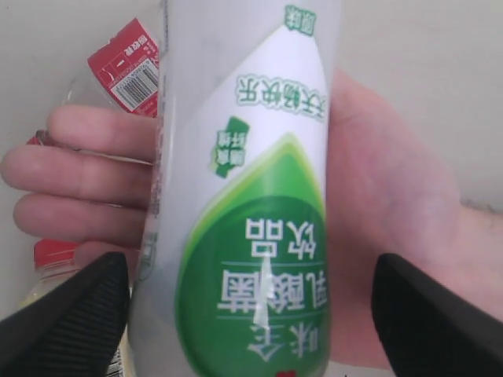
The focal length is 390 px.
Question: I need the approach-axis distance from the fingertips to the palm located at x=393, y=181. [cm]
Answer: 1.7

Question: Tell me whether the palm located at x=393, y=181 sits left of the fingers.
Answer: no

